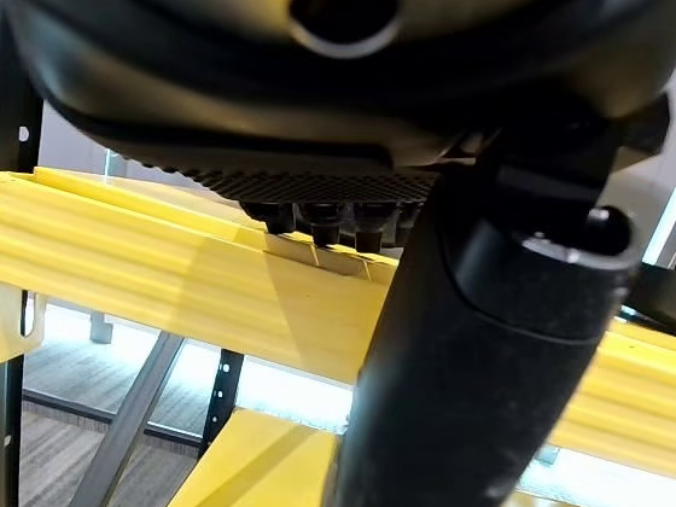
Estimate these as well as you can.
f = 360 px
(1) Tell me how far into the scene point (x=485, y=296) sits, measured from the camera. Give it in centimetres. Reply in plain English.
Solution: The depth of point (x=485, y=296) is 6.3 centimetres.
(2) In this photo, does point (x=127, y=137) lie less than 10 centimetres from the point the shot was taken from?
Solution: Yes
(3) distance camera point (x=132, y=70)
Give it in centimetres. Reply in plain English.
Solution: Relative to the camera, point (x=132, y=70) sits at a depth of 5.0 centimetres.
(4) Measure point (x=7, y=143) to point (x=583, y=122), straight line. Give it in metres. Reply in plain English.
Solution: Point (x=7, y=143) and point (x=583, y=122) are 0.234 metres apart.
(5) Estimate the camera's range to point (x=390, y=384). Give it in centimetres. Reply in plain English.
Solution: The camera sees point (x=390, y=384) at a depth of 7.8 centimetres.
